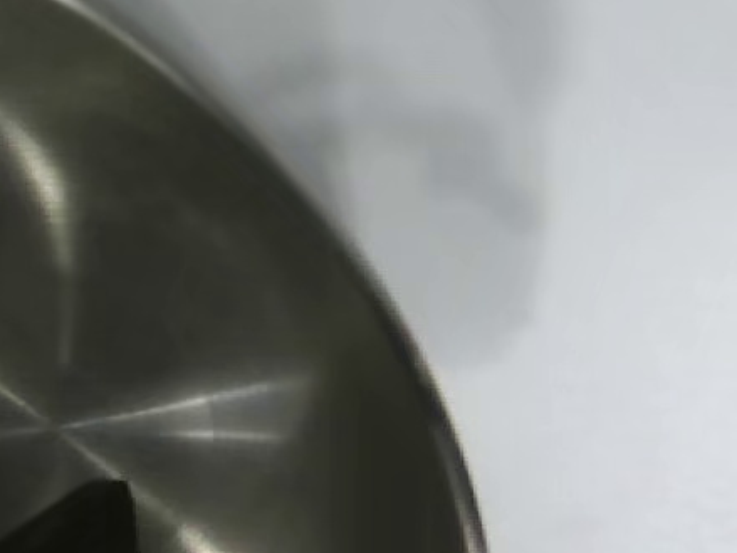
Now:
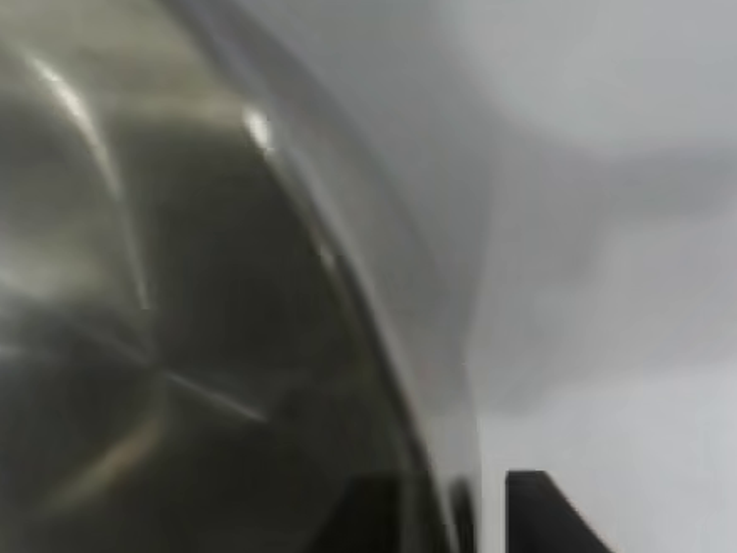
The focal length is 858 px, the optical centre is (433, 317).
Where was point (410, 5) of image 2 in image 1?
out of view
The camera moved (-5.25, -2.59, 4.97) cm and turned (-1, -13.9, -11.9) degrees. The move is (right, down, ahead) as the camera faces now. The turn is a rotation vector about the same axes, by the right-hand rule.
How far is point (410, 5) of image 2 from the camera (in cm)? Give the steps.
In image 1: out of view, so can't triangulate
Depth by eye ≈ 17.1 cm
